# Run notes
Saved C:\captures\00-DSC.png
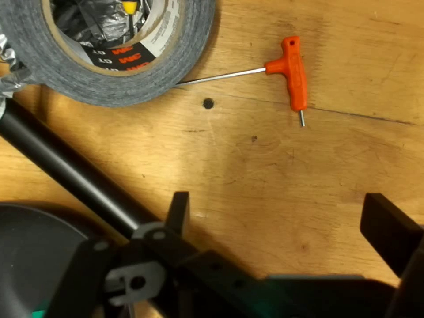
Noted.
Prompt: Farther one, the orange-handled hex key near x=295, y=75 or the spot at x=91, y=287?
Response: orange-handled hex key near x=295, y=75

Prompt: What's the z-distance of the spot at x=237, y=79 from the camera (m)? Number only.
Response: 0.273

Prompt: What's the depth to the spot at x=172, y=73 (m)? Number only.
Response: 0.231

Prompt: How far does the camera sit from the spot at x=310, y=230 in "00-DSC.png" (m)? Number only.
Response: 0.282

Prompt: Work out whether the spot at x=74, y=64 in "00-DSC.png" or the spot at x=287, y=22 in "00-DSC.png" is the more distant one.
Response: spot at x=287, y=22 in "00-DSC.png"

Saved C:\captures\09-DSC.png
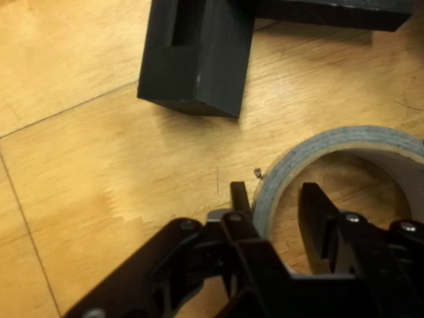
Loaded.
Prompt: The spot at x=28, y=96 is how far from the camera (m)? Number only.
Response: 0.204

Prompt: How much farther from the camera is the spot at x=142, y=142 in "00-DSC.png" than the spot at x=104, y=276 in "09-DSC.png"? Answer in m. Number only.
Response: 0.087

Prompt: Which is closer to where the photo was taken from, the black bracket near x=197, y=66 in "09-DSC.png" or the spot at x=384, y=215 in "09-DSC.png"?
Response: black bracket near x=197, y=66 in "09-DSC.png"

